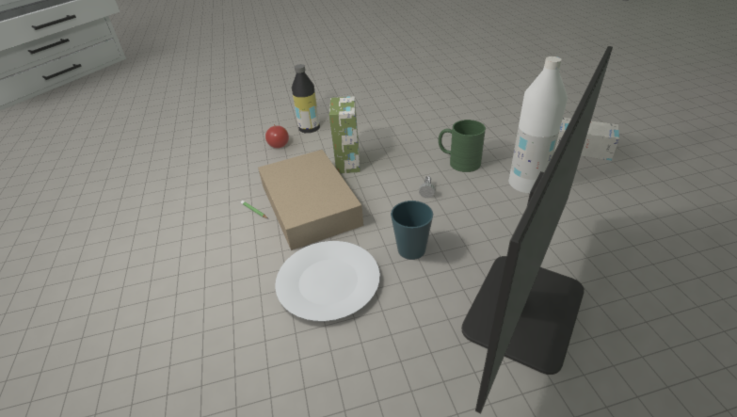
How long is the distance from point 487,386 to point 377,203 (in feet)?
1.902

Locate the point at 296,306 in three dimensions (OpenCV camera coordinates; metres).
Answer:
(-0.135, 0.182, 0.820)

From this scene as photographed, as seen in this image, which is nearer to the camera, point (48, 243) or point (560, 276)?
point (560, 276)

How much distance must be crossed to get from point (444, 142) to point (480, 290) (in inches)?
21.52

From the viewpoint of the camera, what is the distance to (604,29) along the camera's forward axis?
1878 millimetres

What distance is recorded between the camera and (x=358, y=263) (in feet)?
2.952

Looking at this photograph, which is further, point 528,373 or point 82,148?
point 82,148

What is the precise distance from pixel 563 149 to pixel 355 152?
68.6 centimetres

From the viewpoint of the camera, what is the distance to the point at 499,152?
47.09 inches

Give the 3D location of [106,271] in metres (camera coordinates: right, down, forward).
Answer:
(-0.554, 0.133, 0.935)

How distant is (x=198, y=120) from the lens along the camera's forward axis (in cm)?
144.0

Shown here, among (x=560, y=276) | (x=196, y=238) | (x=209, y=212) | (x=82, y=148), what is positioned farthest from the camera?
(x=82, y=148)

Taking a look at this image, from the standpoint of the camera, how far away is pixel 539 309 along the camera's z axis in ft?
2.579

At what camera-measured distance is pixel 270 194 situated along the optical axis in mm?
1007

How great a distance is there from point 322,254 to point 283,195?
17.7 centimetres

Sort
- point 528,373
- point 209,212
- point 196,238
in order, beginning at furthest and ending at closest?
point 209,212
point 196,238
point 528,373

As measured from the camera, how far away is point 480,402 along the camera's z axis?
568 millimetres

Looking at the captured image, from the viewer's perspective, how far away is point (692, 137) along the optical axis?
1.199 m

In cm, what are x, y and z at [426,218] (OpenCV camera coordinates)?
(11.9, 2.1, 89.7)

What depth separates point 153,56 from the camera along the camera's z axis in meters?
1.935

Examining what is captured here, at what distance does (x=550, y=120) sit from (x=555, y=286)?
352 mm

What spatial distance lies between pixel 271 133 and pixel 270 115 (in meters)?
0.229

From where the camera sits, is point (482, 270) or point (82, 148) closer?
point (482, 270)
